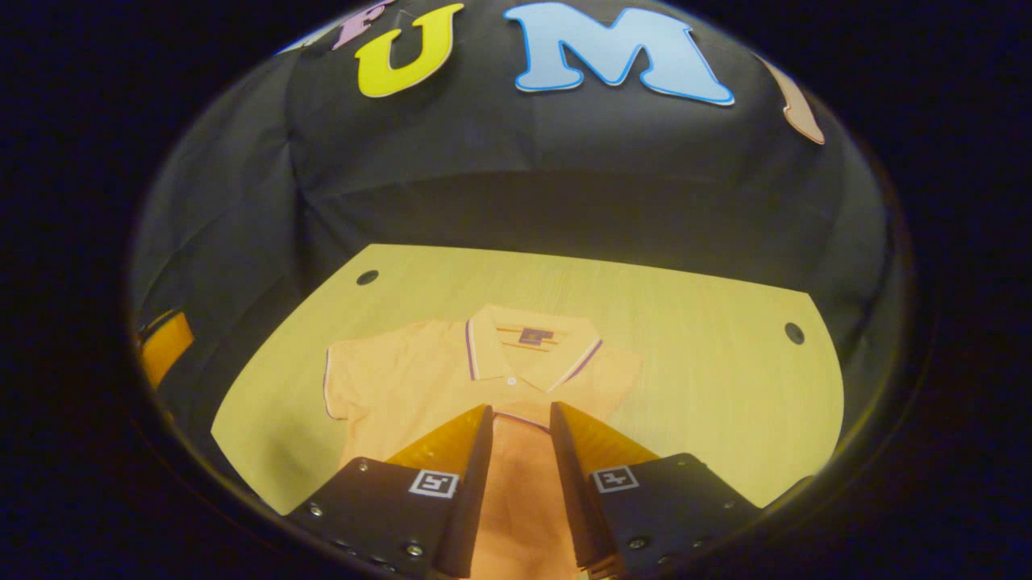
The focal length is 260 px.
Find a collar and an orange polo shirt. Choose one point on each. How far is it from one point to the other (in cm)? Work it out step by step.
Collar: pixel (564, 361), depth ≈ 29.1 cm
Orange polo shirt: pixel (510, 359), depth ≈ 30.3 cm
Difference in the image plane ≈ 6.3 cm
Depth difference = 30.3 − 29.1 = 1.2 cm
Straight-line distance = √(difference in the image plane² + depth difference²) = √(6.3² + 1.2²) = 6.4 cm
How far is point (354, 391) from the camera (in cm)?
27.1
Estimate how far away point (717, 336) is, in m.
0.287
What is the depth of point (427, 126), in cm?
39.4
